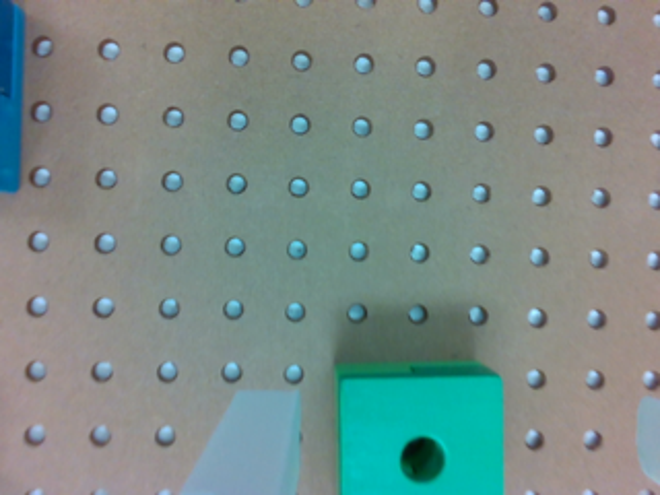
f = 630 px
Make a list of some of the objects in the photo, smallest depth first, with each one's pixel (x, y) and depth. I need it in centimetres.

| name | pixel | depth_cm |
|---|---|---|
| green block | [413, 427] | 23.2 |
| blue plastic object | [11, 17] | 23.8 |

